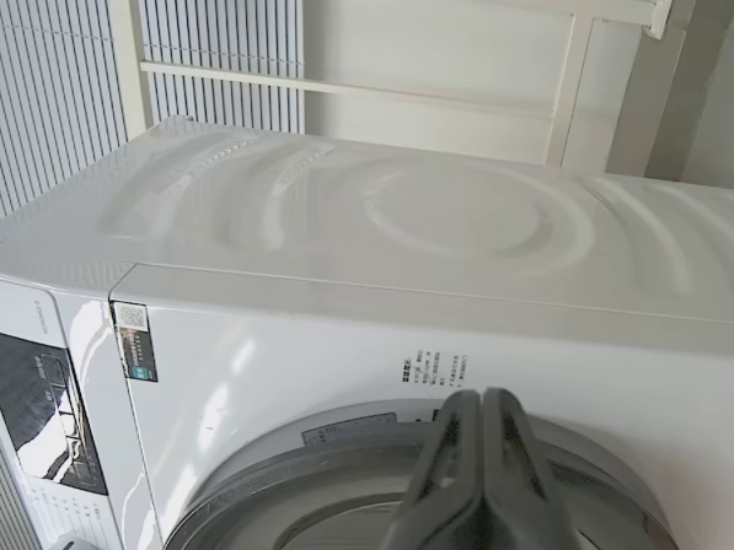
Looking at this photo, is the point at (574, 356) or the point at (47, 491) farther from where the picture was taken?
=> The point at (47, 491)
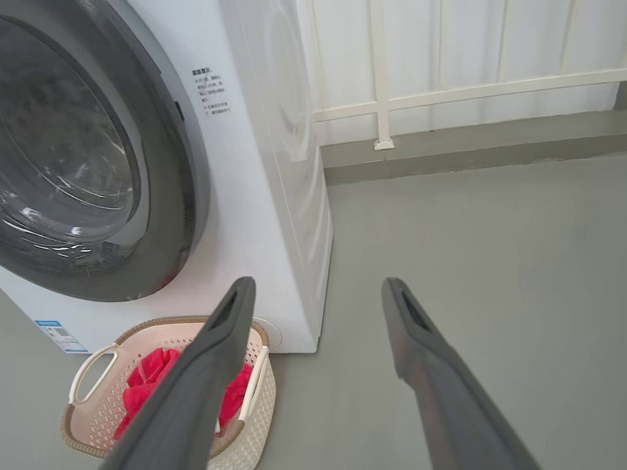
Looking at this photo, is the point at (405, 55) or the point at (0, 21) farther from where the picture was taken?
=> The point at (405, 55)
